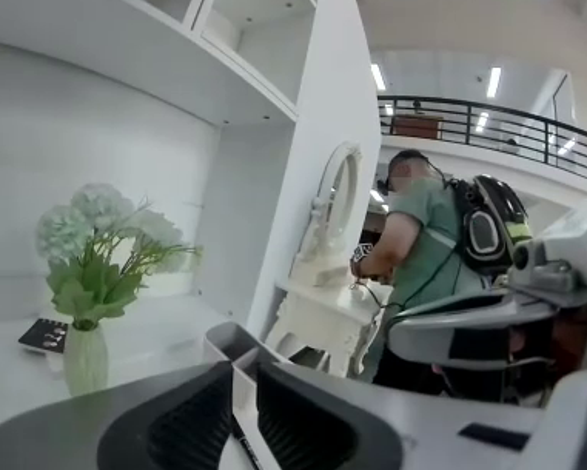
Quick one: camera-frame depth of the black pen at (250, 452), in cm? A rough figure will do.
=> around 22 centimetres
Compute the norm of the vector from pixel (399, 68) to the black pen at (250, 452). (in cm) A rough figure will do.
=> around 603 centimetres
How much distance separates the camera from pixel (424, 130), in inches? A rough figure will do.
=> around 152 inches
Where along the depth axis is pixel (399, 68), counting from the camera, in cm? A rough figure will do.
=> around 431 centimetres
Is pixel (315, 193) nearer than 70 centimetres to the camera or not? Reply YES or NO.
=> NO
